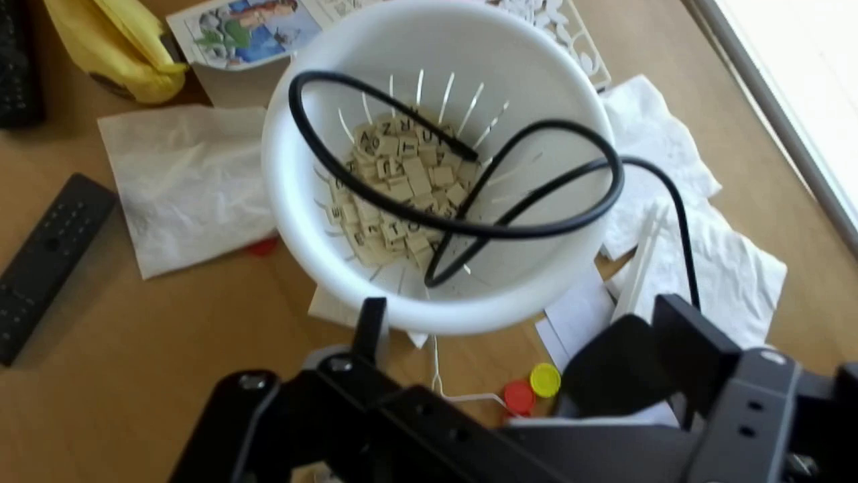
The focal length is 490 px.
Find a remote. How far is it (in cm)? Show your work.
Position in the image: (37, 272)
Edge pixels: (18, 252), (63, 282)
Size in the image = sqrt((63 - 18)**2 + (282 - 252)**2) = 54 px
True size ~ 4.5 cm
Distance from the camera = focal length * true size / size in the image = 490 * 4.5 / 54 = 40.8 cm
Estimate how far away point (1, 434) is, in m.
0.426
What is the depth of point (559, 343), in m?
0.518
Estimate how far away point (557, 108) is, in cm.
40.4
